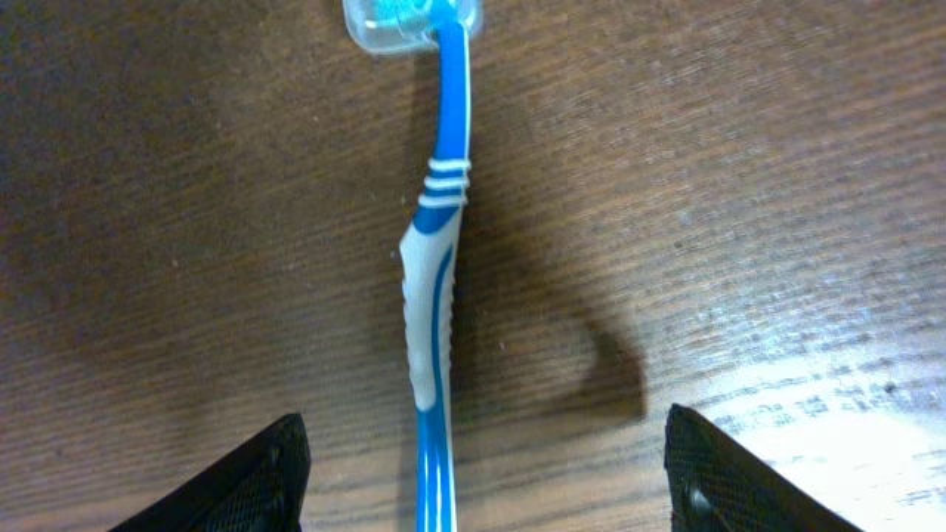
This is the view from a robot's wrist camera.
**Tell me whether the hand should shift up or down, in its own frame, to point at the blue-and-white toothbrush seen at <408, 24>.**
It's up in the gripper's frame.

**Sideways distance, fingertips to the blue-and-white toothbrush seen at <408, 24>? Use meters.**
Close to 0.012 m left.

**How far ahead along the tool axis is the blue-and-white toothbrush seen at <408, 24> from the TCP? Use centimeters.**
About 3.5 cm, forward only.

